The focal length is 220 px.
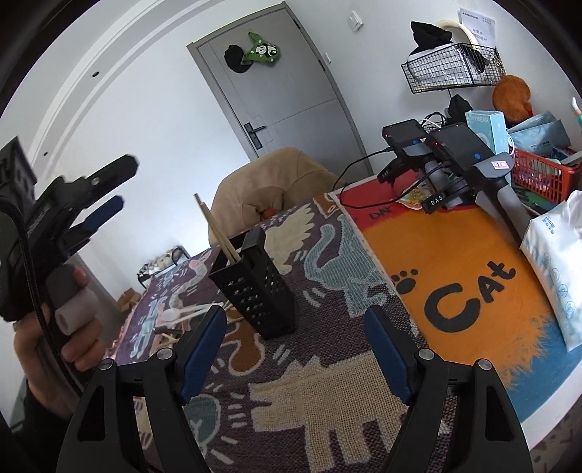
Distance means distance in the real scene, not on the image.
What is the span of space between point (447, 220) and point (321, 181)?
0.434 meters

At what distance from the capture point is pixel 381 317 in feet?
0.315

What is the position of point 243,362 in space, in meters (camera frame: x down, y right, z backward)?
(0.147, -0.067, -0.263)

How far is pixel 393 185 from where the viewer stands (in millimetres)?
475

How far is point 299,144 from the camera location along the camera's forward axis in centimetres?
163.4

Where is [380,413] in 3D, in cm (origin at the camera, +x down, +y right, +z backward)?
(14.0, 7.4, -14.5)

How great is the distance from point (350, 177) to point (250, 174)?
1232 millimetres

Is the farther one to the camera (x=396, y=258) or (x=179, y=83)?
(x=179, y=83)

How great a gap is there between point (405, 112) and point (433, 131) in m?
0.744

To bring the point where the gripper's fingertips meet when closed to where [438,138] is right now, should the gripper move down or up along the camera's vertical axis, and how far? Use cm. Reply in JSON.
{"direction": "up", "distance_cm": 19.2}

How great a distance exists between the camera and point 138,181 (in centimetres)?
164.7

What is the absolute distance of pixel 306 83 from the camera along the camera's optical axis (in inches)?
53.93

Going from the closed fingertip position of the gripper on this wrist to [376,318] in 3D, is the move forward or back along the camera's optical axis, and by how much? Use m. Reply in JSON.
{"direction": "back", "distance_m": 0.032}

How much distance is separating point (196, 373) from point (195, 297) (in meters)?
0.443

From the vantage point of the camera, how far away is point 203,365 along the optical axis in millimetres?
79

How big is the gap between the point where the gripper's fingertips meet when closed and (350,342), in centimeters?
12.8

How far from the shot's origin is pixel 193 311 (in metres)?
0.410

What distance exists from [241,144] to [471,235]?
5.630ft

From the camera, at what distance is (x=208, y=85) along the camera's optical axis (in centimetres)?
131.2

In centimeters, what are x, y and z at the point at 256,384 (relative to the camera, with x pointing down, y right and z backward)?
(15.5, -4.4, -22.5)

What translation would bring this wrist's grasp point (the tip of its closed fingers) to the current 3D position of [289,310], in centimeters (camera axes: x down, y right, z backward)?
(4.2, -0.8, -15.4)

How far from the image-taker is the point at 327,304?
28.4 centimetres

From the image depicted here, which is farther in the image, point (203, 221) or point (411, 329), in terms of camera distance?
point (203, 221)

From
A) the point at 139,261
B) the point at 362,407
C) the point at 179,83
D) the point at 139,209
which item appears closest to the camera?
the point at 362,407

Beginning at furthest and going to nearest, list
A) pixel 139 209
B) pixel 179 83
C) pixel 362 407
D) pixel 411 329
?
1. pixel 139 209
2. pixel 179 83
3. pixel 411 329
4. pixel 362 407

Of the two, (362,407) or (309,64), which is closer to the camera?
(362,407)

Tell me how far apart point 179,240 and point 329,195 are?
1.861 m
